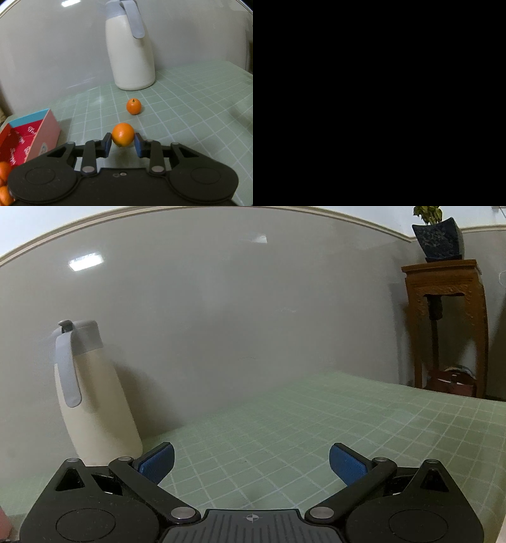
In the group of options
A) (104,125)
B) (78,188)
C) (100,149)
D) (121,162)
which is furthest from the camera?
(104,125)

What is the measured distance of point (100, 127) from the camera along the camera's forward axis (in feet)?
0.732

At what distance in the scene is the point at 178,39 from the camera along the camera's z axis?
40.1cm

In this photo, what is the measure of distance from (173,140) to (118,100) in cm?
18.0

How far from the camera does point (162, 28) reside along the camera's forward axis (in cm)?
37.3

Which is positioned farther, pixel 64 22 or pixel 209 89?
pixel 64 22

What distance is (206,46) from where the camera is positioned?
1.399ft

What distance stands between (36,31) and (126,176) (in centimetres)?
53.5

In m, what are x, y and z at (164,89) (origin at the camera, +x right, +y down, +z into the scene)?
(0.108, -0.046, 0.300)

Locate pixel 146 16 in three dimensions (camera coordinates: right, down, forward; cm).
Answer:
(8.4, -34.3, 34.2)

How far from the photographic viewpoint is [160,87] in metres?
0.319

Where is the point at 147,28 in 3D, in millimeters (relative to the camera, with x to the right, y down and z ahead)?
(87, -298, 367)

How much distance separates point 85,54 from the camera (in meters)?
0.385

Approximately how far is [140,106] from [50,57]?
39.0 cm

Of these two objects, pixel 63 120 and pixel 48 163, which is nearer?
pixel 48 163

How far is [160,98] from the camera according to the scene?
10.50 inches

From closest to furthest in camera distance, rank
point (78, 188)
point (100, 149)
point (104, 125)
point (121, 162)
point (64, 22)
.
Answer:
point (78, 188), point (100, 149), point (121, 162), point (104, 125), point (64, 22)

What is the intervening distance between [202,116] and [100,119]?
0.206 meters

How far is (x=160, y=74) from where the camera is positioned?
1.333 feet

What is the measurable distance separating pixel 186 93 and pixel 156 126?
138 mm

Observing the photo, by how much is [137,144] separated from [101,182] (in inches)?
2.91

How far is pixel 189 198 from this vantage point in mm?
34

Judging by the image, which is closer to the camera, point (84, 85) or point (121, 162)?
point (121, 162)
